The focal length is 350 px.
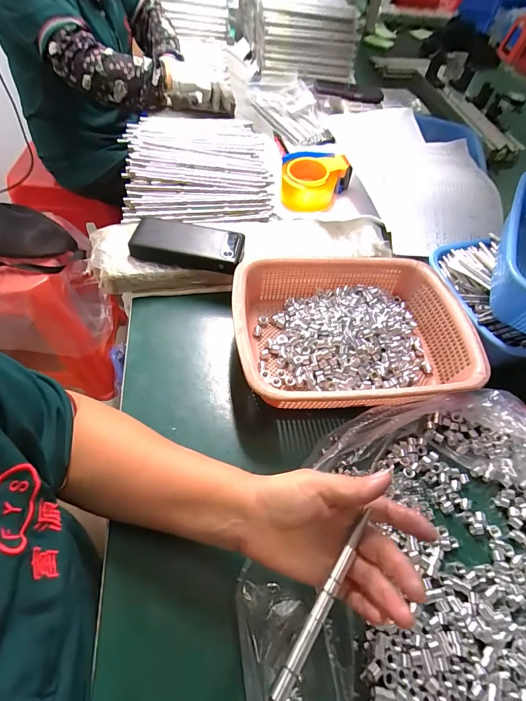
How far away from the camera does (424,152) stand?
69.5 cm

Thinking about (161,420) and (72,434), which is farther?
(161,420)

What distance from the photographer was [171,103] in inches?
32.59

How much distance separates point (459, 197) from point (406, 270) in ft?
0.795

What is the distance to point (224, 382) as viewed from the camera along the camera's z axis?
44.8 centimetres

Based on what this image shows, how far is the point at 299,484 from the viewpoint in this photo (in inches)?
10.88

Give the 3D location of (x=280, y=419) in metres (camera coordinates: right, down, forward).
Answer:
(0.022, 0.083, 0.426)

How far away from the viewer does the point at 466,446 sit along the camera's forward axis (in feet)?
1.383

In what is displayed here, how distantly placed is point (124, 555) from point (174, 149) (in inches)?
24.12

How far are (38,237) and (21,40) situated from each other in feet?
1.253

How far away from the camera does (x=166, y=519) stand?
30.0cm

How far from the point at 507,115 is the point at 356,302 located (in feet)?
2.639

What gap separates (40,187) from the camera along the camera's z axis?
1.001 m

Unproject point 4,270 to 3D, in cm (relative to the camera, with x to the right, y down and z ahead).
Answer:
(-59.6, -18.5, 81.5)

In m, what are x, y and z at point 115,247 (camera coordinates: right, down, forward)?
(-0.203, -0.142, 0.486)

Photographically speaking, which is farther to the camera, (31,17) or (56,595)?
(31,17)

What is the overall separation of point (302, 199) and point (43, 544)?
0.623m

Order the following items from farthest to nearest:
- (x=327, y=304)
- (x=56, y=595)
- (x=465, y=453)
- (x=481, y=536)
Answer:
(x=327, y=304) → (x=465, y=453) → (x=481, y=536) → (x=56, y=595)

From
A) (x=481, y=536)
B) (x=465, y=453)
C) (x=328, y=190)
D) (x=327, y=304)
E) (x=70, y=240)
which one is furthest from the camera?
(x=70, y=240)

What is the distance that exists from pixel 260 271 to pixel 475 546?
0.401 m

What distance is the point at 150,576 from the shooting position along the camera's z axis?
12.78 inches

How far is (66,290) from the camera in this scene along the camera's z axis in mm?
900

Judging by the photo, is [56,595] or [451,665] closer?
[56,595]
